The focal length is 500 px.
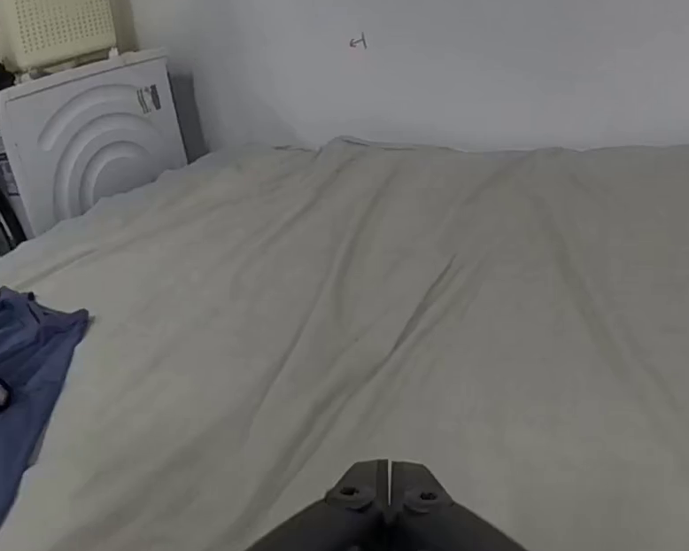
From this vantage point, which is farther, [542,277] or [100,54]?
[100,54]

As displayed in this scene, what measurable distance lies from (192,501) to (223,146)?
1403 mm

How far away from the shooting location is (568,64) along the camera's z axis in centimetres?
93.6

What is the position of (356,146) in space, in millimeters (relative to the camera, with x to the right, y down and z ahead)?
(26, -302, 1157)

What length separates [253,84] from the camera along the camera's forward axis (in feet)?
4.599

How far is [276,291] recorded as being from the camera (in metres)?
0.583

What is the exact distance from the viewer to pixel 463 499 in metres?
0.302

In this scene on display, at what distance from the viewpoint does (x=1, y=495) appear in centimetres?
35.0

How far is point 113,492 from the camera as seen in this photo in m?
0.351

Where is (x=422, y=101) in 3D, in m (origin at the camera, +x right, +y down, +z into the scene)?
(0.186, -0.420, 1.157)

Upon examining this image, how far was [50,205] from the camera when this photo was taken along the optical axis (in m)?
1.124

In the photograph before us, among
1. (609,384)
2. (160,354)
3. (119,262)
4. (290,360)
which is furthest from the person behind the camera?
(119,262)

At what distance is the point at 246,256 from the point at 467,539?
0.627 m

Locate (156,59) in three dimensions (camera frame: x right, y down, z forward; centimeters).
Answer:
(-56.6, -62.4, 133.7)

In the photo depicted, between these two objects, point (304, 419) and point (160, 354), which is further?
point (160, 354)

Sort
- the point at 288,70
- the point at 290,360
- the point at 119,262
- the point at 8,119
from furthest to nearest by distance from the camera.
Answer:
1. the point at 288,70
2. the point at 8,119
3. the point at 119,262
4. the point at 290,360

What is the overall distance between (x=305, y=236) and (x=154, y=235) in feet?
1.006

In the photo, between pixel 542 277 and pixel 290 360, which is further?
pixel 542 277

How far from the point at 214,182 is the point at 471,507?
3.061ft

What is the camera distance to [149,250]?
0.774 m

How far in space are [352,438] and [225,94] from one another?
4.450 ft

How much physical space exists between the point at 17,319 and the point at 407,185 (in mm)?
654

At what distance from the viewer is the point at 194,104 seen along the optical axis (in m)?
1.570
